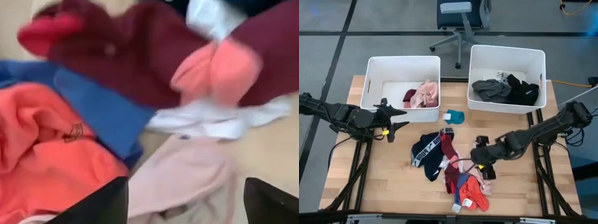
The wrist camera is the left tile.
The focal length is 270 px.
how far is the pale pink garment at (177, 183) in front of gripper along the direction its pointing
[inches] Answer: The pale pink garment at (177, 183) is 3.6 inches ahead.
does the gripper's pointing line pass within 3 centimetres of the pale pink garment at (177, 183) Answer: No
